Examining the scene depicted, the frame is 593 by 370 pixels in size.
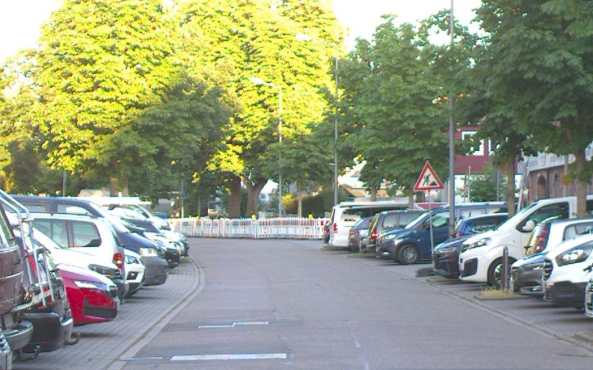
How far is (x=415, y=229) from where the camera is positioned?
7017cm

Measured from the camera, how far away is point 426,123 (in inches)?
3131

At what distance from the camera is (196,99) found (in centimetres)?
7420

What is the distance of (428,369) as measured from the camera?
22195 millimetres

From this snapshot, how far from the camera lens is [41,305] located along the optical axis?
20.1 meters

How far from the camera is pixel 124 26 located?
7433cm
